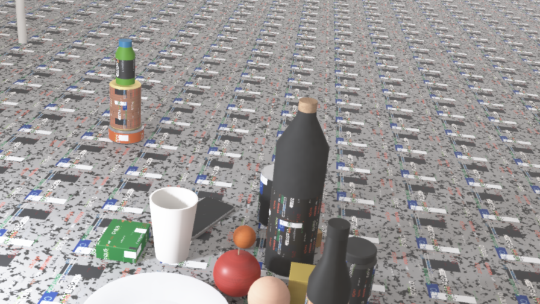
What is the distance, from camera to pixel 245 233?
1163 millimetres

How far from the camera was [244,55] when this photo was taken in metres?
2.339

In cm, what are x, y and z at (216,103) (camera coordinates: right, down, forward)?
(-15.7, -14.1, 186.4)

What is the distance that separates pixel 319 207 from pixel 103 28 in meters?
1.704

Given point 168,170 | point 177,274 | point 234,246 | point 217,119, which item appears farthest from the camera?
point 217,119

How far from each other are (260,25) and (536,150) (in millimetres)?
1392

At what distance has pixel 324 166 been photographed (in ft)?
3.450

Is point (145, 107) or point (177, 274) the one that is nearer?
point (177, 274)

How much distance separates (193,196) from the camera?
1.121 m

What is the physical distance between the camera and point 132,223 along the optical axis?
46.35 inches

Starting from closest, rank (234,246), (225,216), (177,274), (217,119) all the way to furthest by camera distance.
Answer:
(177,274) < (234,246) < (225,216) < (217,119)

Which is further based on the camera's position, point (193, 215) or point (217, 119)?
point (217, 119)

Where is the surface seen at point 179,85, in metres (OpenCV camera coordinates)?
(-0.277, -0.203, 1.974)

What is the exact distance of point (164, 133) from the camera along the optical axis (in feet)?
5.368

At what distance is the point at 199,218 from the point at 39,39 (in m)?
1.347

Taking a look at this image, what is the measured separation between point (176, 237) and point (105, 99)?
2.725 ft

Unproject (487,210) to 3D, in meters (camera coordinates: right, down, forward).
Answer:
(0.479, 0.129, 1.411)

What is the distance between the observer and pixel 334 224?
83.8cm

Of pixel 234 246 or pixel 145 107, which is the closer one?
pixel 234 246

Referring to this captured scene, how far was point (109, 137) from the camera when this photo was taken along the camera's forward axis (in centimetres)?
156.1

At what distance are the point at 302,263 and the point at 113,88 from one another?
0.667 metres

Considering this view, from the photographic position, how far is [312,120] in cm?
102.7

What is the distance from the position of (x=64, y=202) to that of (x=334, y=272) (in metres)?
0.656
